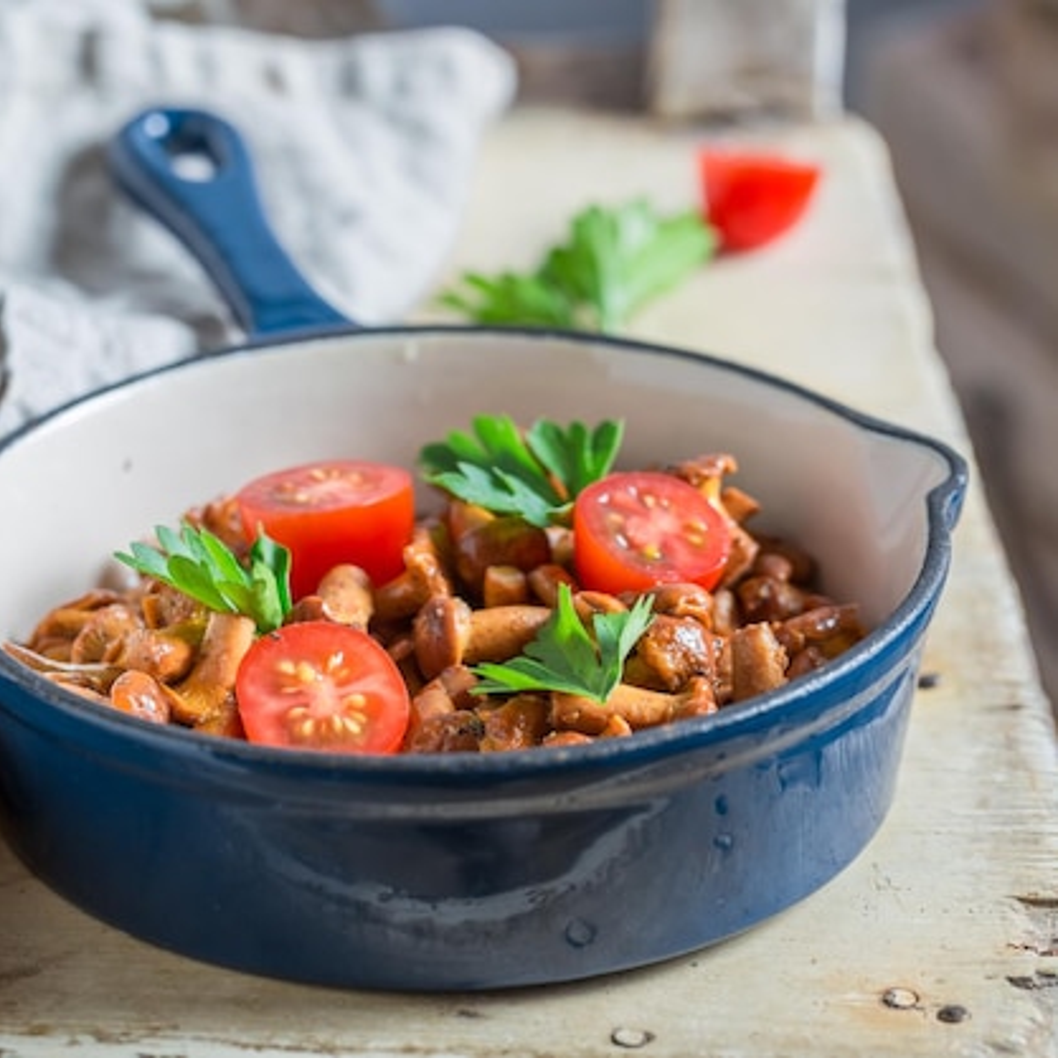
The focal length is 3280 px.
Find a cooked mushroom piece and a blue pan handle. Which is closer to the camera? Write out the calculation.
Cooked mushroom piece: pixel (473, 633), depth ≈ 55.2 cm
Blue pan handle: pixel (216, 216), depth ≈ 71.9 cm
Comparison: 55.2 < 71.9
Answer: cooked mushroom piece
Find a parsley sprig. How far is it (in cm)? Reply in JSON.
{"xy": [592, 272], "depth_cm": 74.1}
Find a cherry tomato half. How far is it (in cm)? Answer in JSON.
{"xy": [320, 691], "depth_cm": 52.8}
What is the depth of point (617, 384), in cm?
62.8
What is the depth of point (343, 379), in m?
0.64
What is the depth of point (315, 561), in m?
0.59
